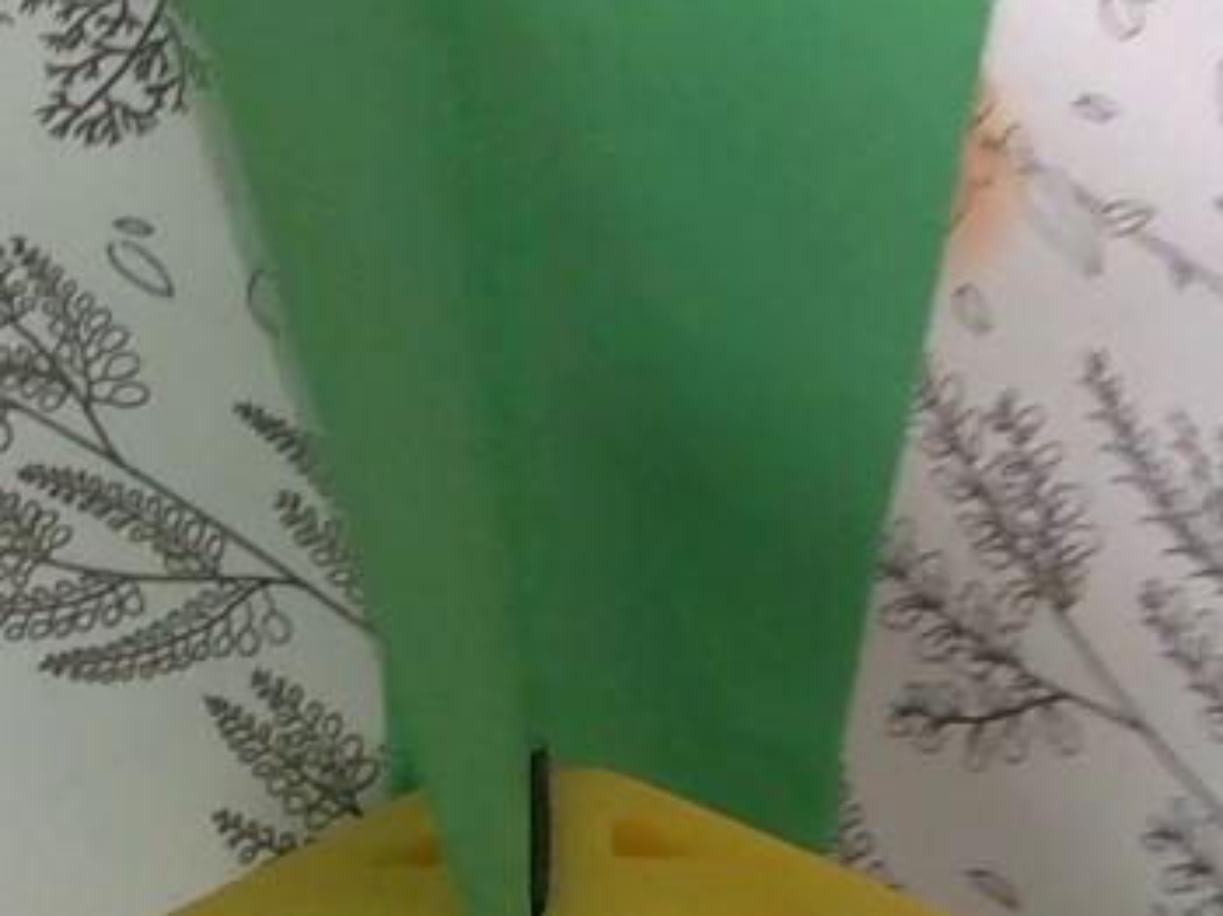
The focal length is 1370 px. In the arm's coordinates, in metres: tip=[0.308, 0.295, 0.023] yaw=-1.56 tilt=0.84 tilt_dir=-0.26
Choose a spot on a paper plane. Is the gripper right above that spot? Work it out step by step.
Paper plane: pixel (574, 117)
Going straight down, the gripper lands at: (496, 845)
Gap right in the image ≈ 0.007 m
Gap up in the image ≈ 0.059 m
Image right, in the arm's axes = (cos(yaw), sin(yaw)) = (cos(-1.56), sin(-1.56)) = (0.011, -1.000)
Image up, in the arm's axes = (-sin(yaw), cos(yaw)) = (1.000, 0.011)
Move = gap right × image right + gap up × image up = 0.007 × (0.011, -1.000) + 0.059 × (1.000, 0.011) = (0.059, -0.006) m
New position = tip + move = (0.308, 0.295) + (0.059, -0.006) = (0.367, 0.289) m
Length of the move = √(0.059² + (-0.006)²) = 0.059 m
Lined up (within 0.02 m)? 0.059 ≥ 0.02, so no
